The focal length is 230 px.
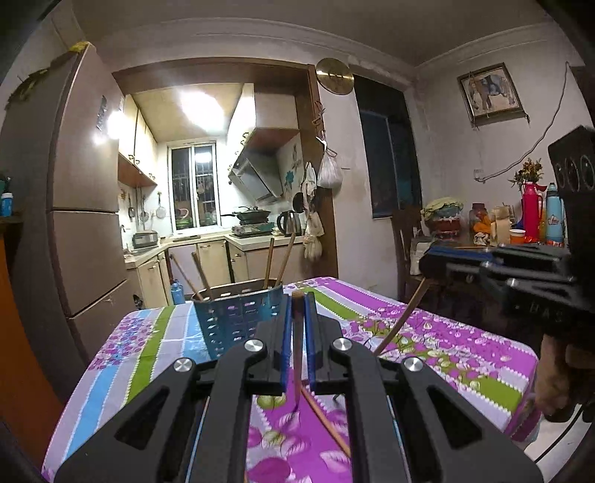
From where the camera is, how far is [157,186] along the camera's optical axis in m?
2.805

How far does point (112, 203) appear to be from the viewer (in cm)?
81.8

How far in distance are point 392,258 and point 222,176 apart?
2710 millimetres

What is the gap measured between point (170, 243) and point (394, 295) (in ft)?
8.678

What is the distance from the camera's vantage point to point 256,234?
216.6cm

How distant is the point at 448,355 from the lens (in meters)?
0.287

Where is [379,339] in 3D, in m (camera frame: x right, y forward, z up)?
(0.151, 0.383, -0.175)

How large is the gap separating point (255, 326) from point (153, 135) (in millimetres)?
3249

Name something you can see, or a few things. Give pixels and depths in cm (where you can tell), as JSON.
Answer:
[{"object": "wooden chopstick", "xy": [297, 349]}, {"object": "floral tablecloth", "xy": [439, 345], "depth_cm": 32.0}]

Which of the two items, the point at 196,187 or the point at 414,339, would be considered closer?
the point at 414,339

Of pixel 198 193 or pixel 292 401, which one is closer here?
pixel 292 401

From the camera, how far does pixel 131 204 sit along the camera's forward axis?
246.0 cm

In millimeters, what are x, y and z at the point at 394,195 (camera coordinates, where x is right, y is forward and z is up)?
(848, 1865, 444)

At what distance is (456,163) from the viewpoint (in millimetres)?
1716

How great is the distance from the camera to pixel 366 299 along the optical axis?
0.594 m

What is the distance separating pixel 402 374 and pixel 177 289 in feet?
8.896

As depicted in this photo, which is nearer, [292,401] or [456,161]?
[292,401]

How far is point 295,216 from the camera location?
1844 millimetres
